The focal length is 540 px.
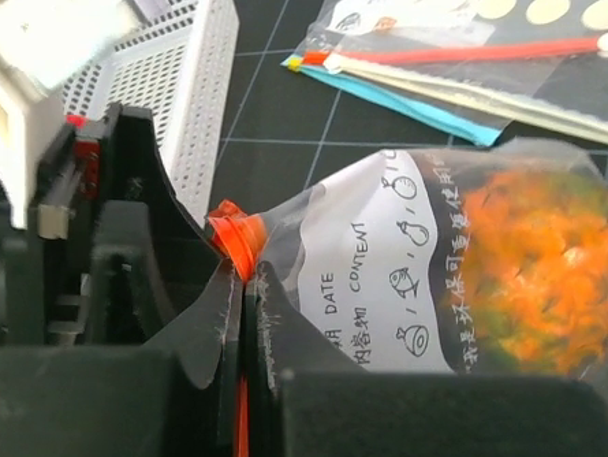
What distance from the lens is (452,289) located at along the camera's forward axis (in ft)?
0.562

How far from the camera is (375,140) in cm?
44.4

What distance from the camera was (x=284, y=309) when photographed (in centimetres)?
10.7

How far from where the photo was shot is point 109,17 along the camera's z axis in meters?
0.123

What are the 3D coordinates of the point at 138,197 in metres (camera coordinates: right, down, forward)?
(-0.066, -0.012, 0.208)

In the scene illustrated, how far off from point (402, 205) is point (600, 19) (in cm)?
32.9

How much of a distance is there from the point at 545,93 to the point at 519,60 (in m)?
0.038

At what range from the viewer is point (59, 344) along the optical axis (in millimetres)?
149

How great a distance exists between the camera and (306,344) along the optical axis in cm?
9.1

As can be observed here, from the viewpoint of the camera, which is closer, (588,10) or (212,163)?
(588,10)

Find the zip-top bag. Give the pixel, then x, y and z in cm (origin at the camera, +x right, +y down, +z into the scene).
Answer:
(369, 296), at (1.9, 2.0, 15.8)

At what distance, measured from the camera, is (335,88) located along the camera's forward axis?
0.488 m

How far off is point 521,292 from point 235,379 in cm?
13.0

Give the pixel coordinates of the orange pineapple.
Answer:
(554, 255)

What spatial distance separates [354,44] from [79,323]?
408 mm

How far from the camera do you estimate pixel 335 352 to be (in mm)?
88

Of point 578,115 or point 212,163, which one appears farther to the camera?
point 212,163

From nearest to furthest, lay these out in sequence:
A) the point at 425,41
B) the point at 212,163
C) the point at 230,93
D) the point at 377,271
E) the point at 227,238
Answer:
the point at 227,238 → the point at 377,271 → the point at 425,41 → the point at 212,163 → the point at 230,93

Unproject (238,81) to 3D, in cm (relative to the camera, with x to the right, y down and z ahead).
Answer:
(-6.9, -15.3, 55.0)
